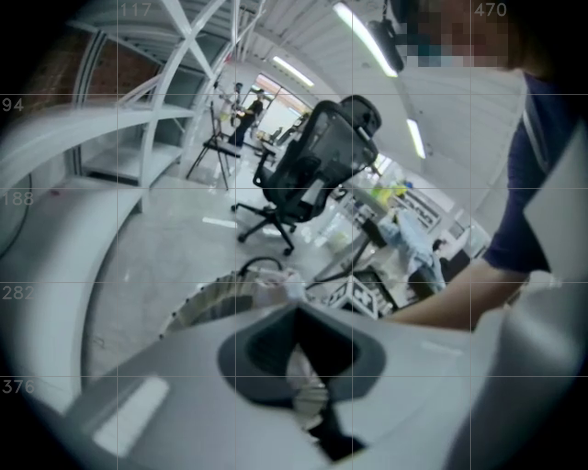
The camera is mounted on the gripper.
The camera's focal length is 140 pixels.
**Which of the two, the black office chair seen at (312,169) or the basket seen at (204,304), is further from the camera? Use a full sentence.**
Between the black office chair seen at (312,169) and the basket seen at (204,304), the object deeper in the scene is the black office chair.

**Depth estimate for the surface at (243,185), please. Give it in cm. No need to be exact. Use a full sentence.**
The depth at the surface at (243,185) is 166 cm.

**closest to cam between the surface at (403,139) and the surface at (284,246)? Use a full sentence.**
From the camera's viewpoint, the closer of the surface at (403,139) and the surface at (284,246) is the surface at (284,246).

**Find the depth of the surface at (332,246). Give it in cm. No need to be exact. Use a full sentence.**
Looking through the camera, the surface at (332,246) is about 171 cm away.

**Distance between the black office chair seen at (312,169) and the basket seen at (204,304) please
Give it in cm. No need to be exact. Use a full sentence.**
The estimated distance from the basket seen at (204,304) to the black office chair seen at (312,169) is 82 cm.

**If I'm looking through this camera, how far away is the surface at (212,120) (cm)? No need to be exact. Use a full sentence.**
The camera is separated from the surface at (212,120) by 87 cm.

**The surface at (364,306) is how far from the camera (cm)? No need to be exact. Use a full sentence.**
By my estimate, the surface at (364,306) is 18 cm from the camera.

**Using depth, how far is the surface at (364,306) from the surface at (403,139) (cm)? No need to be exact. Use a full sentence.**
The actual distance between the surface at (364,306) and the surface at (403,139) is close to 448 cm.

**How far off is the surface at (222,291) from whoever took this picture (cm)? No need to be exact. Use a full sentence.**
Along the camera's viewing axis, the surface at (222,291) is 32 cm out.

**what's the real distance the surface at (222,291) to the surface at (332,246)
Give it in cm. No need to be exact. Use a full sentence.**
The segment joining the surface at (222,291) and the surface at (332,246) has a length of 154 cm.

